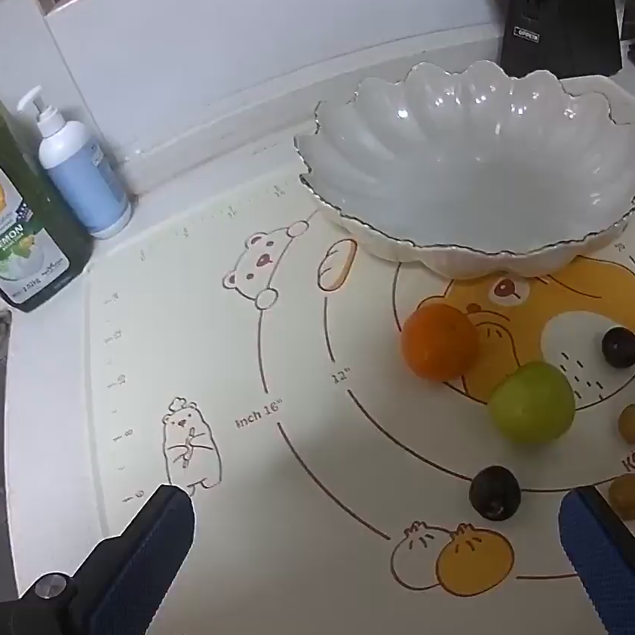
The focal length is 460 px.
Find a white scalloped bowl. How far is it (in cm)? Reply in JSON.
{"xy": [476, 173], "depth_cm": 38.5}
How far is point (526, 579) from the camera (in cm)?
21.7
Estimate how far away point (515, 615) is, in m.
0.208
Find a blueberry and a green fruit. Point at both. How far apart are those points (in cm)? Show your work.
Blueberry: at (492, 489), depth ≈ 22.7 cm
Green fruit: at (530, 407), depth ≈ 22.9 cm
Difference in the image plane ≈ 4.6 cm
Depth difference = 22.9 − 22.7 = 0.2 cm
Distance = √(difference in the image plane² + depth difference²) = √(4.6² + 0.2²) = 4.6 cm
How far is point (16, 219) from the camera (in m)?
0.315
